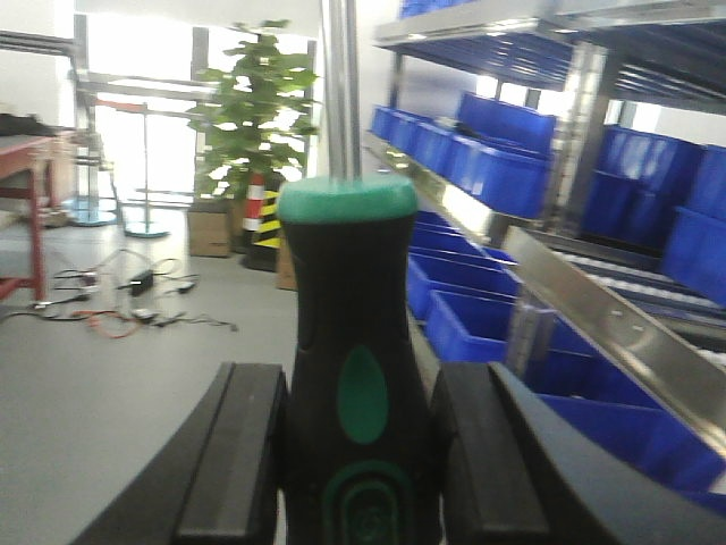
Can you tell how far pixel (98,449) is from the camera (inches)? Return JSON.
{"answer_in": 69.0}
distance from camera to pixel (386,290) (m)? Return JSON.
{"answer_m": 0.108}
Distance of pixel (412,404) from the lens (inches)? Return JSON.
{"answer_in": 4.2}
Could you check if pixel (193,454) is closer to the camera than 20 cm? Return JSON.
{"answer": true}
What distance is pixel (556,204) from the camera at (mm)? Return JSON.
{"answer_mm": 1344}
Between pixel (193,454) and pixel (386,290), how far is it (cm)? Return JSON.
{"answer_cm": 4.4}
